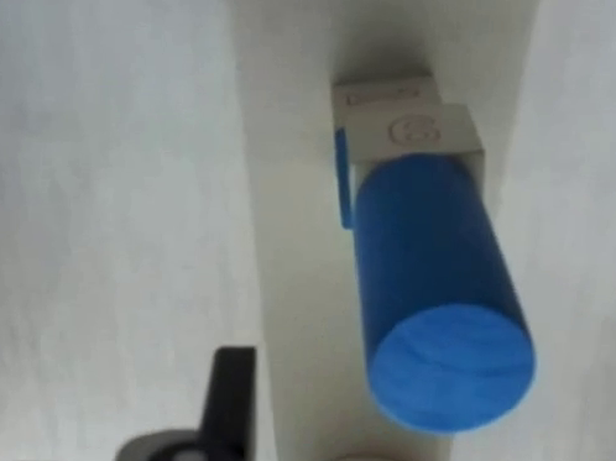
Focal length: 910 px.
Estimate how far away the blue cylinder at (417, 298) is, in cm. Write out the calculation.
True size ≈ 2.7 cm
Endpoints: (363, 317), (506, 269)
Size in pixels = √((506 - 363)² + (317 - 269)²) = 151 px
Distance = focal length × true size / size in pixels = 910 × 2.7 / 151 = 16.3 cm
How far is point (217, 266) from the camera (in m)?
0.28
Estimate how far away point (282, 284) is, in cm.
28.9
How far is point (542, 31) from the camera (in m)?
0.24
